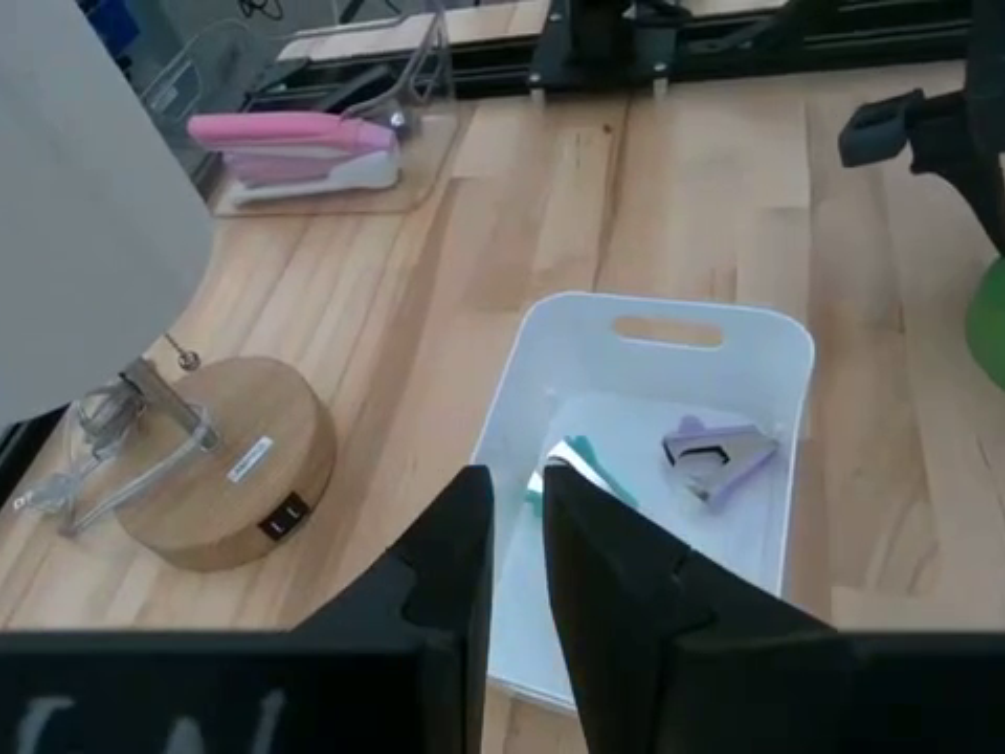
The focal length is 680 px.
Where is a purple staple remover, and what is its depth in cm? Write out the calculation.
Pixel: (738, 442)
Edge pixels: (686, 418), (745, 477)
Size in the image = sqrt((745 - 686)^2 + (477 - 418)^2) = 83 px
Physical size ≈ 4.3 cm
Depth = focal length * physical size / size in the image = 680 * 4.3 / 83 = 35.2 cm
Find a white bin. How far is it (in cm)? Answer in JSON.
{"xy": [593, 384], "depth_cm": 40.3}
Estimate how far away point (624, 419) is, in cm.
39.6
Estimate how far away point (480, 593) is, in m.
0.073
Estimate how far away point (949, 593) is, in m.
0.311
